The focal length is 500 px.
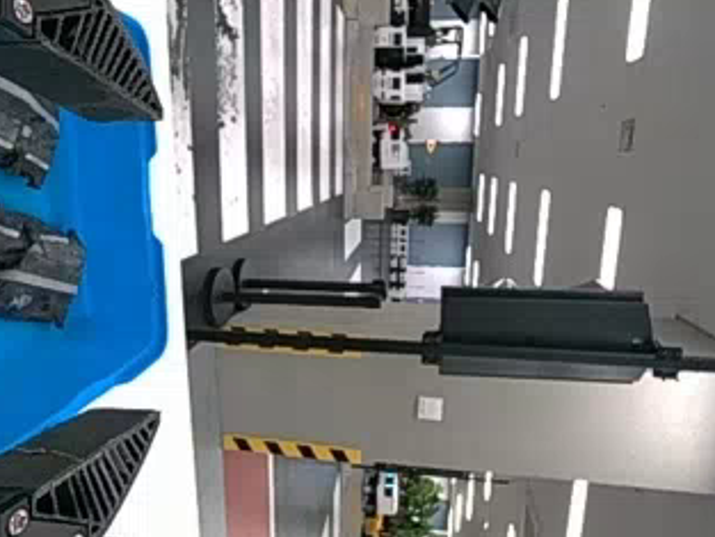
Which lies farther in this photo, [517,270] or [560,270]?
[517,270]

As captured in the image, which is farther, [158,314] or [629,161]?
[629,161]

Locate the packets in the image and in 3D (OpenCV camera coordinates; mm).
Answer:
(17, 266), at (-252, -2, 356)

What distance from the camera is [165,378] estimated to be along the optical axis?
65.3cm

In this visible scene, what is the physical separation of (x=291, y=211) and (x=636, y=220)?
8.808 ft

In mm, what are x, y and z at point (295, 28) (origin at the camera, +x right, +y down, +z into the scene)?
(-491, -1909, 3887)

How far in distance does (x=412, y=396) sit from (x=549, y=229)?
4346mm

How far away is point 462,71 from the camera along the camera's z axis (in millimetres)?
10762

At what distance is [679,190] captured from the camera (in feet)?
10.473

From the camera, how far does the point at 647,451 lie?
2.480m

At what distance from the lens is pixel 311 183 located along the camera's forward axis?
4727mm

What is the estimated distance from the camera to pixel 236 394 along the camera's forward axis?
2.722 metres

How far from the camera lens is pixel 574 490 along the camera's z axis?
4843 mm

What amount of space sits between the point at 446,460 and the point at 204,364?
4.497ft

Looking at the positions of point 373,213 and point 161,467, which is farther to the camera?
point 373,213

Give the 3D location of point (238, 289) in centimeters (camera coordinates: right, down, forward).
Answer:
(-71.2, 12.3, 294.7)

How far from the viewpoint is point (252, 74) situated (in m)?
3.014

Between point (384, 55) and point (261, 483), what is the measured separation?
25.219ft
